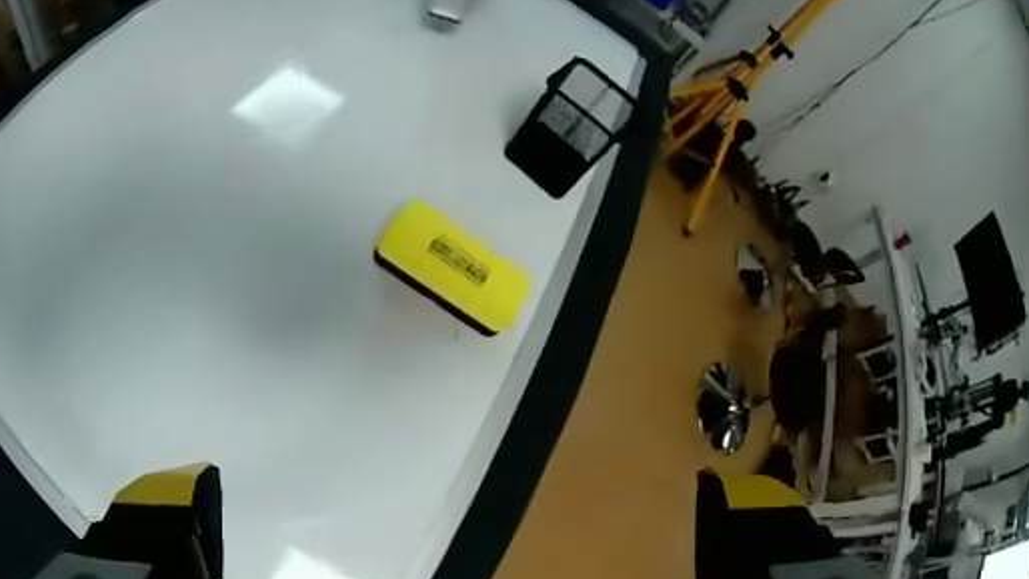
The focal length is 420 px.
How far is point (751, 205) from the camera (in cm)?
204.2
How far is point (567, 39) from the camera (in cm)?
51.8
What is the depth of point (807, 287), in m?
2.023
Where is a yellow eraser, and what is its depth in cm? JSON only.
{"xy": [423, 251], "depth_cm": 29.2}
